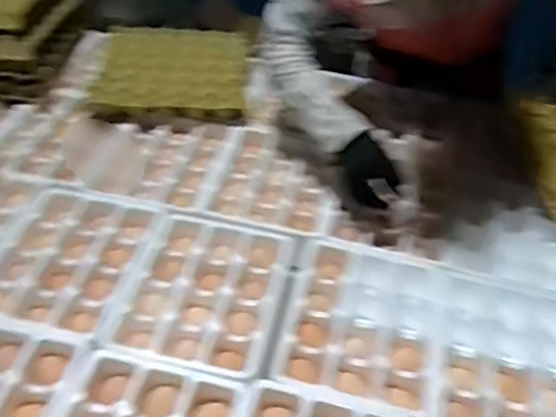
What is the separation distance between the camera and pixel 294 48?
934 mm

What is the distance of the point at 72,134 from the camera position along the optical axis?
1003 millimetres

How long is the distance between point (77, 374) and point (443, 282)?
490mm

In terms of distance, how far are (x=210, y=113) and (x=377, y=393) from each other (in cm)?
58.0

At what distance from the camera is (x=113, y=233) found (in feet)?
2.745

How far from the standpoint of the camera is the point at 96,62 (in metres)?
1.181

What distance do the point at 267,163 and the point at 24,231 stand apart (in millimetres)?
390

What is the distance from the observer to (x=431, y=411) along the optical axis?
0.666 metres

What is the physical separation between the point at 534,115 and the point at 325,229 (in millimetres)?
463

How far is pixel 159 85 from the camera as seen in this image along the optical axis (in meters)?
1.065

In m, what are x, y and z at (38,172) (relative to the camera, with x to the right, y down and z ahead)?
(-0.369, -0.055, 0.908)

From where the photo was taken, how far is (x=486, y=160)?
3.533 ft

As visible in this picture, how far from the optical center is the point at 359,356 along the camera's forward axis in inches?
28.44

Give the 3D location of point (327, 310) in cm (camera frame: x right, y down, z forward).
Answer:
(6.5, 13.3, 76.3)

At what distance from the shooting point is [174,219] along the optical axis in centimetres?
85.2

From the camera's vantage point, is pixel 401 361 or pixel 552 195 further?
pixel 552 195

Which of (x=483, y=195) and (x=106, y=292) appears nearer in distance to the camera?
(x=106, y=292)

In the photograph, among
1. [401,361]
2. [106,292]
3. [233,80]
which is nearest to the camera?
[401,361]

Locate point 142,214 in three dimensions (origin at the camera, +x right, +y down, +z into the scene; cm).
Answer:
(-20.0, 0.9, 86.9)

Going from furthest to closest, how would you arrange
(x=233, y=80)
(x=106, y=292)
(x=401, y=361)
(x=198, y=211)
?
(x=233, y=80) > (x=198, y=211) > (x=106, y=292) > (x=401, y=361)

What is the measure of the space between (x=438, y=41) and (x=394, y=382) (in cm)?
61.7

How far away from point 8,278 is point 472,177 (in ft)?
2.585
